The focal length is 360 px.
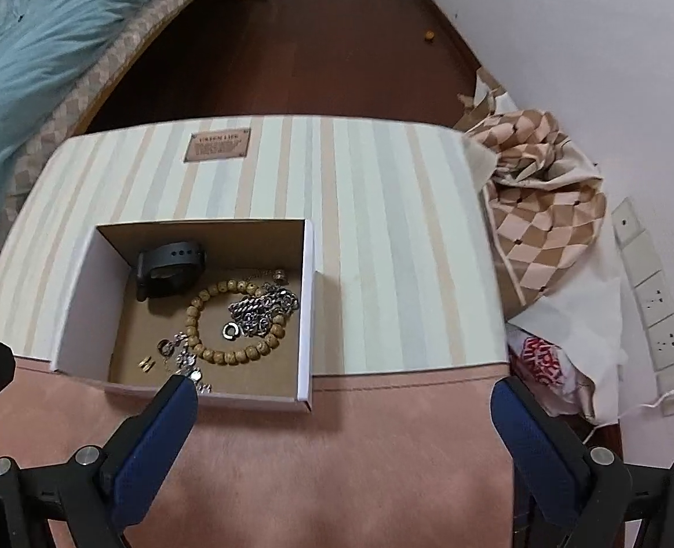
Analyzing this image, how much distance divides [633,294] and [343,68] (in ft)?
4.012

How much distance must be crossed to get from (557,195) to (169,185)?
2.243ft

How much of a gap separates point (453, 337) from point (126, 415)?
27.3cm

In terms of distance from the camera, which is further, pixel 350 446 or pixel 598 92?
pixel 598 92

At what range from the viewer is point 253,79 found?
1183mm

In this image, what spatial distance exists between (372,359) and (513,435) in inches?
7.05

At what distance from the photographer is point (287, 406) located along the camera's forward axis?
0.215 meters

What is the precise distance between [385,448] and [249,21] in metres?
1.960

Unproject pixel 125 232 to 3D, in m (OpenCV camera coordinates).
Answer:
(-0.165, -0.033, 0.244)

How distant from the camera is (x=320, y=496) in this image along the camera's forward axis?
0.217m

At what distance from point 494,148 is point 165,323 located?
2.223 feet

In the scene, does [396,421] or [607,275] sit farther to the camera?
[607,275]

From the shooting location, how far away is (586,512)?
4.6 centimetres

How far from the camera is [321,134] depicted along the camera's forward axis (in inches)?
15.04

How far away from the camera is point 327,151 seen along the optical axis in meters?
0.369

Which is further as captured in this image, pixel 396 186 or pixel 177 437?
pixel 396 186

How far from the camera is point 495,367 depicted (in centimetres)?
26.3

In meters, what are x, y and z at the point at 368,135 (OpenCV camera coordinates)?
(0.035, -0.156, 0.383)

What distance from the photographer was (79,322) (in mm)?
215

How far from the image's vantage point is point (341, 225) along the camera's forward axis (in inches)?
12.73

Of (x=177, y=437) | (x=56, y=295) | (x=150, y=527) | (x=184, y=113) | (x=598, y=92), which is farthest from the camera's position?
(x=184, y=113)

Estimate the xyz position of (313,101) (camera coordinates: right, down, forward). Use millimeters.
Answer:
(-80, -585, 1116)

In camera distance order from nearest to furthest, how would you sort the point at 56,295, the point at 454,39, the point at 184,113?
the point at 56,295 → the point at 184,113 → the point at 454,39
